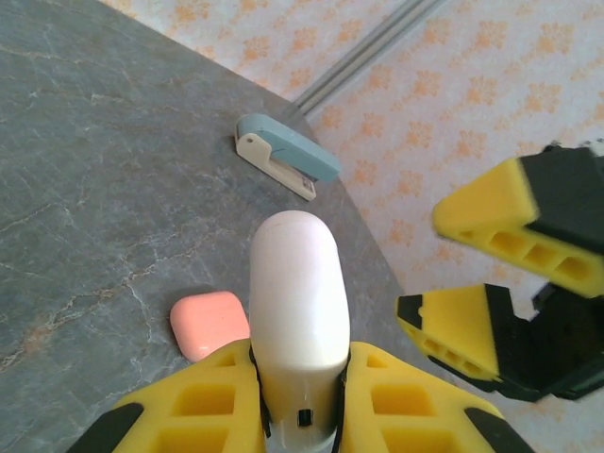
- How far from the stapler near (x=284, y=156) is the white charging case near (x=294, y=293)?
- 40.4 centimetres
- What's the distance from my viewpoint to the stapler near (x=284, y=156)?
- 46.3 centimetres
- Please tell me the depth of point (x=443, y=189) as seen from the camera.
- 67.3 centimetres
- Tell me if point (x=293, y=18) is nearer to the camera than 30 centimetres.
- no
- Note to self: check how much farther point (x=398, y=222) is from the camera than point (x=169, y=244).
- 42.9 centimetres
